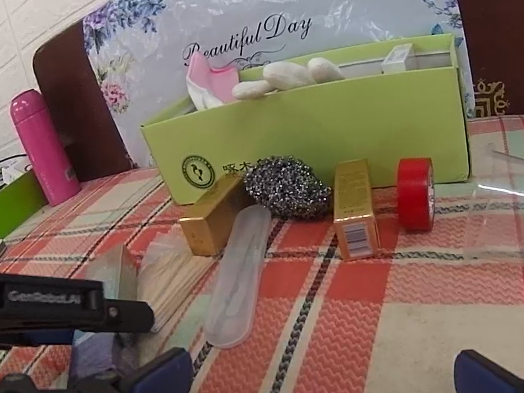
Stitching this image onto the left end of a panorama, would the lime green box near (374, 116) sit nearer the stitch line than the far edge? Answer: yes
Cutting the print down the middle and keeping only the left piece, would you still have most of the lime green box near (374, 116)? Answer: no
